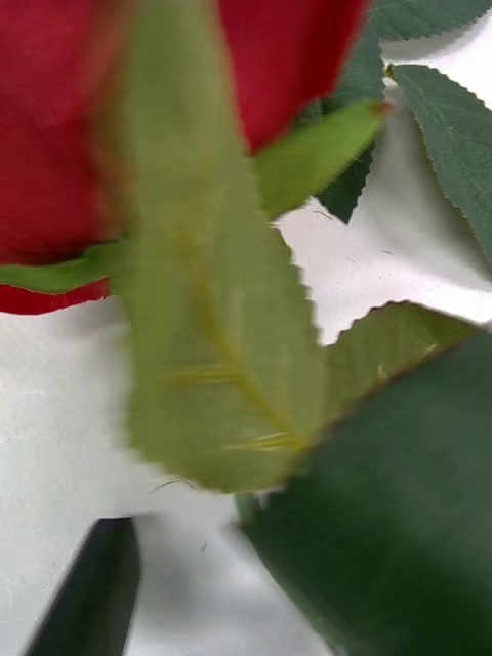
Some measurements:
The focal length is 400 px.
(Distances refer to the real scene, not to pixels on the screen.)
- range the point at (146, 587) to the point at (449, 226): 13.0 cm
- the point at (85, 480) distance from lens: 10.3 cm
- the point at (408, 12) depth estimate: 11.2 cm
